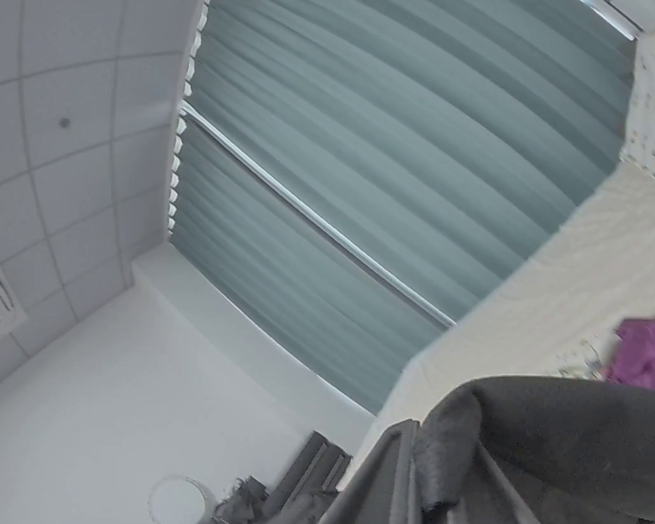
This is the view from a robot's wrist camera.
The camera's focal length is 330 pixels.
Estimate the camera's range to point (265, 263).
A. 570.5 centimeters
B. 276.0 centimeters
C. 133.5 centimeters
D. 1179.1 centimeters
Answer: B
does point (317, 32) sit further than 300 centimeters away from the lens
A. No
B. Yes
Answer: A
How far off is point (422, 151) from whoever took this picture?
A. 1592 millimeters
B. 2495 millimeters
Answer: A
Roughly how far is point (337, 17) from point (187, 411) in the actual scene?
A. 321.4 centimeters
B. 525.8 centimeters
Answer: A
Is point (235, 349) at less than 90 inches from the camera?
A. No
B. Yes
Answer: A
